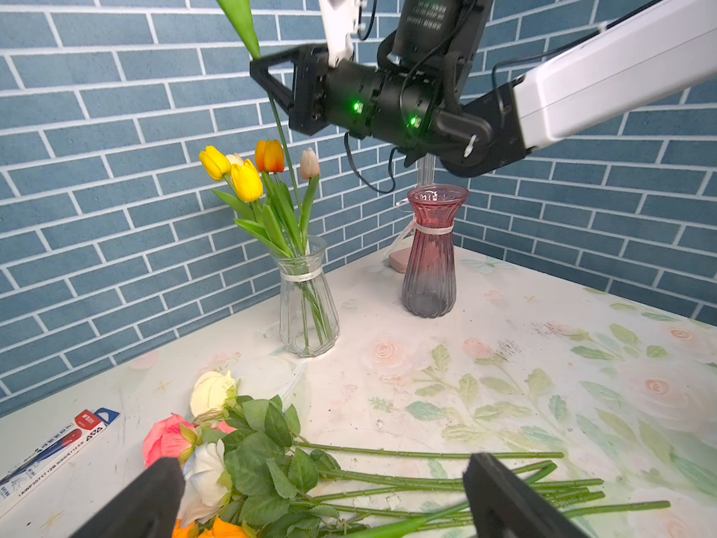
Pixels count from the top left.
Q1. Find the depth of the spot at (470, 43). Give it in centimetres. Digits only.
A1. 27.4

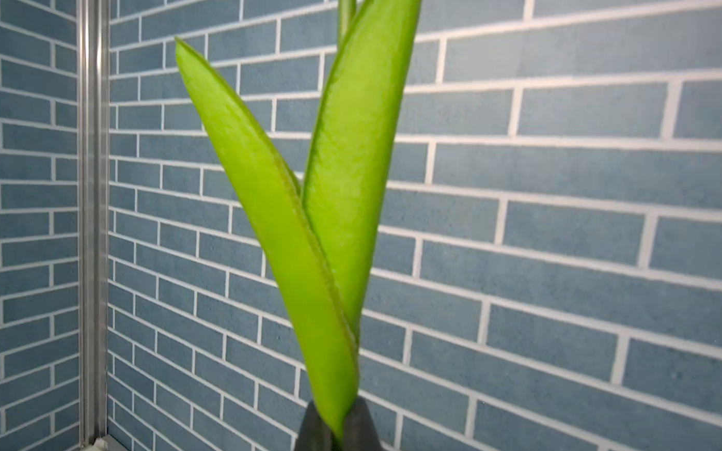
Q2. Find the depth of the spot at (325, 377). Give it in centimetres. Digits only.
A2. 7.9

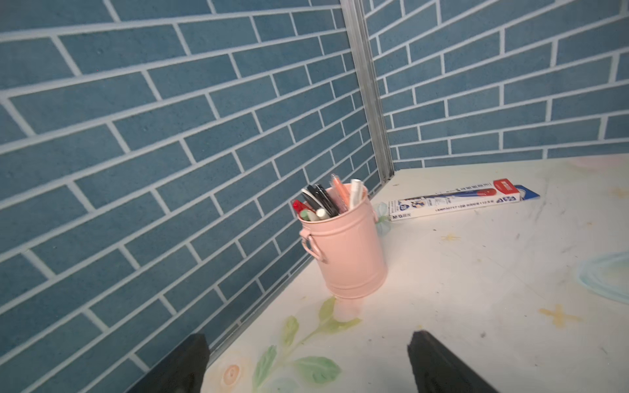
Q3. Find the depth of the spot at (147, 77). Give it in centimetres. Digits only.
A3. 27.3

